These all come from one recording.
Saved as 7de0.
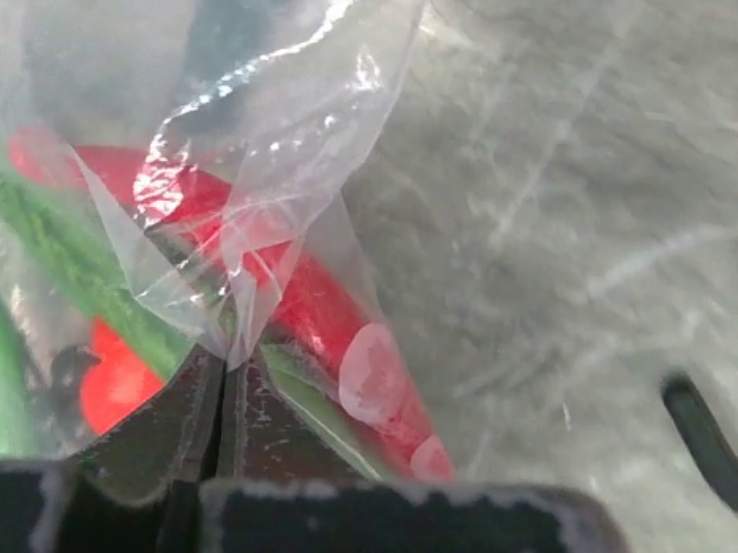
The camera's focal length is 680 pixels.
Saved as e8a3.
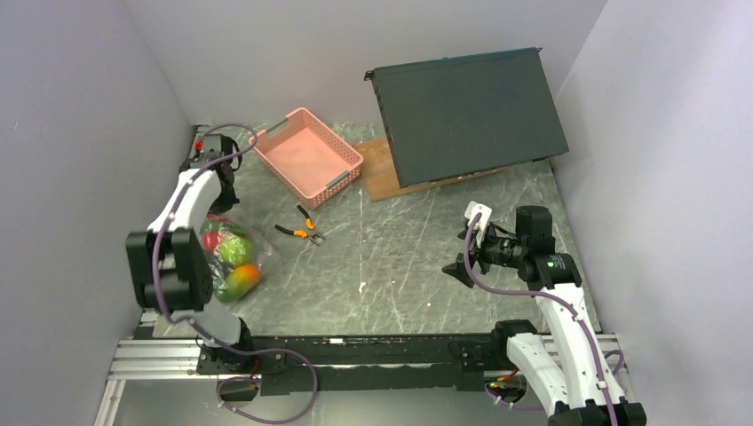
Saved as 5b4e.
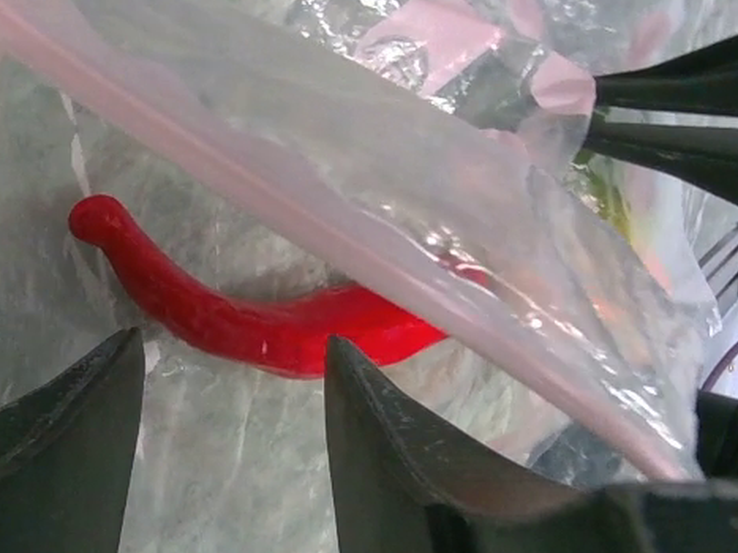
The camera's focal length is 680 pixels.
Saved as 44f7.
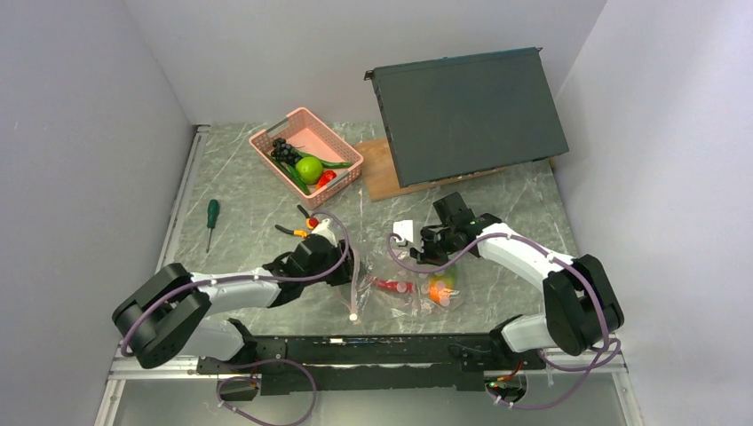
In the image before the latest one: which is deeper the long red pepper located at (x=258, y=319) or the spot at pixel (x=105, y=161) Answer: long red pepper located at (x=258, y=319)
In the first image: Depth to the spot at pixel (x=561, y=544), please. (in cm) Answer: 3.4
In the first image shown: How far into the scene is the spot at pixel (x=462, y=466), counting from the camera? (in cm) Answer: 27.0
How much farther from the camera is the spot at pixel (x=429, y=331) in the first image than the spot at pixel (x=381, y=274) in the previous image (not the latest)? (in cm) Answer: 8.0
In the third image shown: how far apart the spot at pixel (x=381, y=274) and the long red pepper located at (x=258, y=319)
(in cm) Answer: 3.5
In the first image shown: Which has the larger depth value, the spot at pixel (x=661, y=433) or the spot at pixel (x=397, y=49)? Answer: spot at pixel (x=661, y=433)
